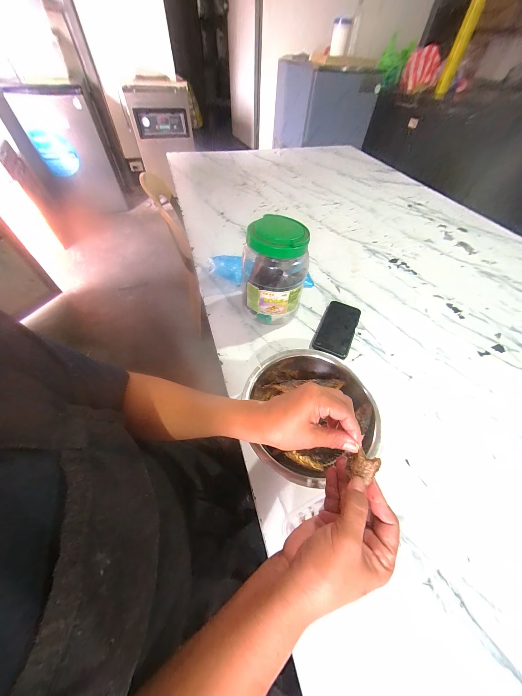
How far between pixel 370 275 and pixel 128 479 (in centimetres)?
75.6

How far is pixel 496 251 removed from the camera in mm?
854

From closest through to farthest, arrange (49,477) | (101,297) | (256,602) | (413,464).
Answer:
(49,477) → (256,602) → (413,464) → (101,297)

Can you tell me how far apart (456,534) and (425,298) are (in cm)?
55.1

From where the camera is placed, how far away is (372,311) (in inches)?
23.52

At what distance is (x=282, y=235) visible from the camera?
40.8 centimetres

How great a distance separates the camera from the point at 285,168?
1310mm

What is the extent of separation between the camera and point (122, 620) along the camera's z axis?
0.143 meters

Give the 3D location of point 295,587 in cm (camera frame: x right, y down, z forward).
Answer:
(2.8, 19.4, 18.4)

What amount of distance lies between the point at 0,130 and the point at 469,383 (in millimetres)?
3108

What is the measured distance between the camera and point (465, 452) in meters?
0.405

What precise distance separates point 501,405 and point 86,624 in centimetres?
67.2

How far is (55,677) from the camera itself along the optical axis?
115 millimetres

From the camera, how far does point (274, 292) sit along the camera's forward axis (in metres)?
0.457

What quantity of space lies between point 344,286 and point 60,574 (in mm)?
699

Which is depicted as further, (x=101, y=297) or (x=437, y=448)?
(x=101, y=297)

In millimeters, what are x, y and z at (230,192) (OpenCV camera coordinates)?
(-144, -740, 1076)

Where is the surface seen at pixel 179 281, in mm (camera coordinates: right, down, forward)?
(-639, -519, 1768)

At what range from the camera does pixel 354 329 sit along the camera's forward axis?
0.528m

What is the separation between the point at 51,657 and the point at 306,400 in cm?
22.1

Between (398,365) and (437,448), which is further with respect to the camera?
(398,365)

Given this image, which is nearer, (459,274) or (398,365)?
(398,365)

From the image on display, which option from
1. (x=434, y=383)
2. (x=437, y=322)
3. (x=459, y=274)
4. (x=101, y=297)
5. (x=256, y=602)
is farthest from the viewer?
(x=101, y=297)
